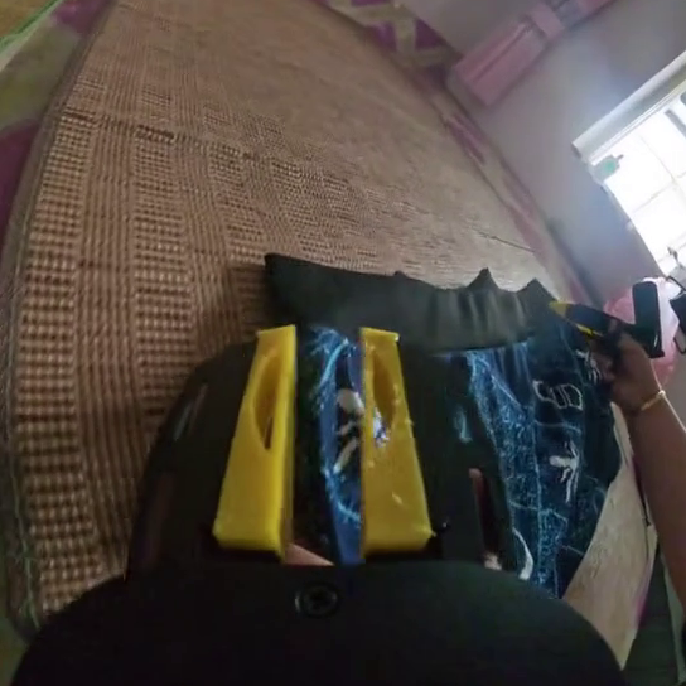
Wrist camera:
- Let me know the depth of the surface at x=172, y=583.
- I'd estimate 4.7 cm.
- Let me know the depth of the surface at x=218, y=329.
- I'd say 17.6 cm.
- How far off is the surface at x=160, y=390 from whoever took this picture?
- About 14.2 cm.
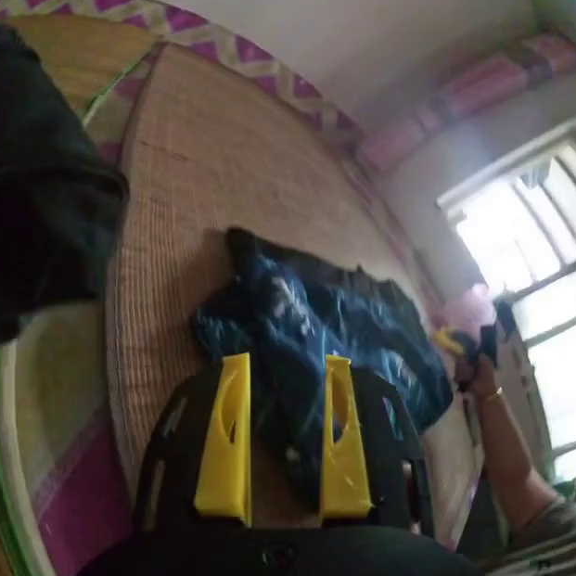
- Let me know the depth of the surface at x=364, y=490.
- I'd estimate 5.3 cm.
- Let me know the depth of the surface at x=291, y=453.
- I'd say 19.3 cm.
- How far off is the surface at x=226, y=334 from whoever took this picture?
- About 22.1 cm.
